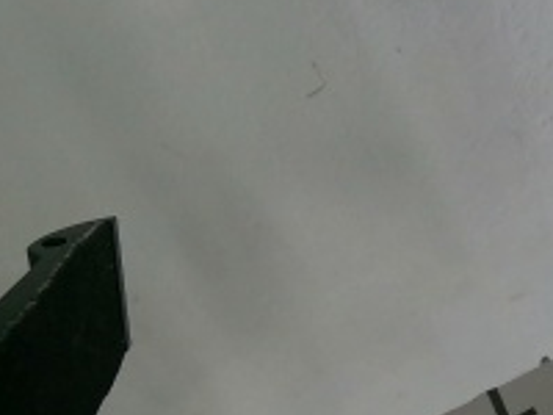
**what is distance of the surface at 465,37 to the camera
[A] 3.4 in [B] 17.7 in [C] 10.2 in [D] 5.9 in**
D

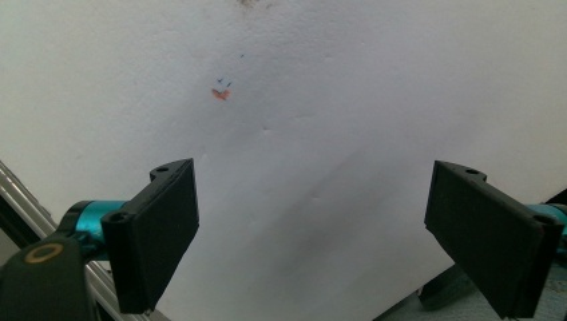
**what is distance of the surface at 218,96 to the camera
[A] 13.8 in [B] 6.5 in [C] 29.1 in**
B

